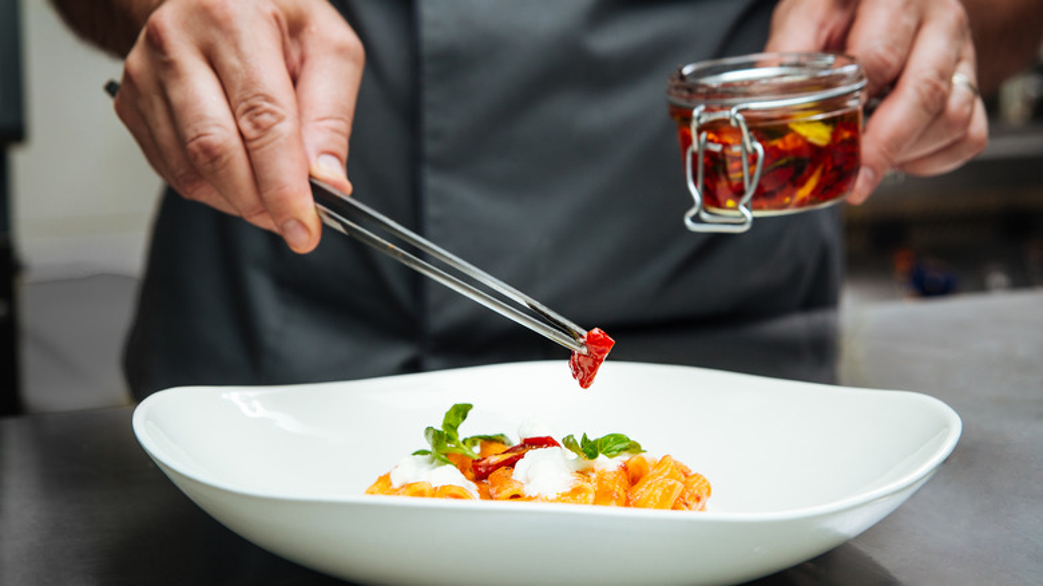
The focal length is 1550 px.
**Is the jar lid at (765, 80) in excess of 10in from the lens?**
Yes.

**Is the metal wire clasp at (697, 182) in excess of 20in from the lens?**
Yes.

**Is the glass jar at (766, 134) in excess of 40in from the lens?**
No.

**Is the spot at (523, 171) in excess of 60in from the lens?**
No.

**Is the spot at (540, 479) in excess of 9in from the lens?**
Yes.

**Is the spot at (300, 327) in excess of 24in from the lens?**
Yes.

